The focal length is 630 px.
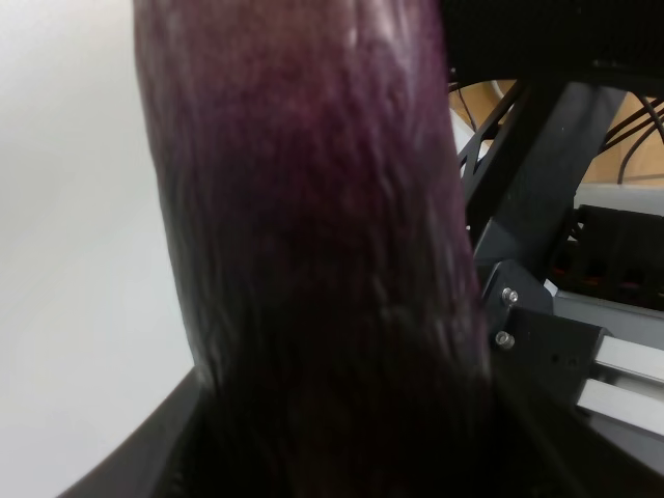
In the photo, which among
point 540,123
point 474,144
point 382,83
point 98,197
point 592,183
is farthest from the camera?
point 592,183

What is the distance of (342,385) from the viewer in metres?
0.08

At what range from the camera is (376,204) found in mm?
77

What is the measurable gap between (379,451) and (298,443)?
0.01m

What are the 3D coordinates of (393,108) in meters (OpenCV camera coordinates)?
(0.007, -0.017, 0.075)

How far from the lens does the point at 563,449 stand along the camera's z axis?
83 millimetres

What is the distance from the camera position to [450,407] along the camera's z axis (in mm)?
87

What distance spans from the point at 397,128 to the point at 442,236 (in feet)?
0.05

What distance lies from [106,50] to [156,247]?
3.49 inches

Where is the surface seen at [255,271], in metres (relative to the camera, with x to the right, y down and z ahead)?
(-0.010, 0.003, 0.079)

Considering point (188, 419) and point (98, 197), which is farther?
point (98, 197)

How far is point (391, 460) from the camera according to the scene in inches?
3.36

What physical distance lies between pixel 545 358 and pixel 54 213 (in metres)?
0.24

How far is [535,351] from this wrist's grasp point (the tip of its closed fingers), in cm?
23.2

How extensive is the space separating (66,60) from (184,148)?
21.8cm

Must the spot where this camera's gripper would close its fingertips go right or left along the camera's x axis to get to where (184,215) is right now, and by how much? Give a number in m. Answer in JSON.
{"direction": "left", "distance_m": 0.023}

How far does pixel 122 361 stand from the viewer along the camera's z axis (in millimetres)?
293

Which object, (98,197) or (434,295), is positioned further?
(98,197)

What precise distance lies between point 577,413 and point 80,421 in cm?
23.1

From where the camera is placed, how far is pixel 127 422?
29.7 centimetres

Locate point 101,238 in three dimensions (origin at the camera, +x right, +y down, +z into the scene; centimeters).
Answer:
(-10.3, -0.5, 28.1)

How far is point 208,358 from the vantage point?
8.7 cm

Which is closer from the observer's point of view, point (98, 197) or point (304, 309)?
point (304, 309)

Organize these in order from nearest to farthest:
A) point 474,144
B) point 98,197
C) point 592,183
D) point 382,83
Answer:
point 382,83, point 98,197, point 474,144, point 592,183

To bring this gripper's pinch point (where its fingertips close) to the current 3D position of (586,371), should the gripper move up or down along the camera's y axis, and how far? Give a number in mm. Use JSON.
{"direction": "down", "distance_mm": 31}

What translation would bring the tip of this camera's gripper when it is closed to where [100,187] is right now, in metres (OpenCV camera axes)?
(-0.106, -0.055, 0.158)

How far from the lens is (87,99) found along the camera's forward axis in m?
0.27
